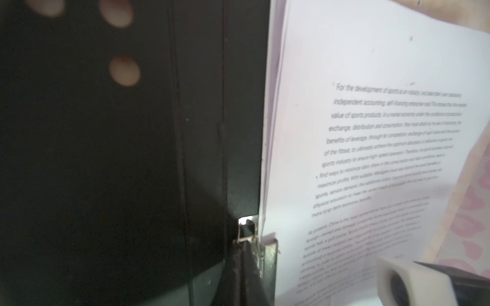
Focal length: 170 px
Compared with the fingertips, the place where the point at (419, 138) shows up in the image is higher.
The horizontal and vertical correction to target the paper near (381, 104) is 9.6 centimetres to the right and 6.3 centimetres up.
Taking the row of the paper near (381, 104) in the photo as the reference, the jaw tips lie below it.
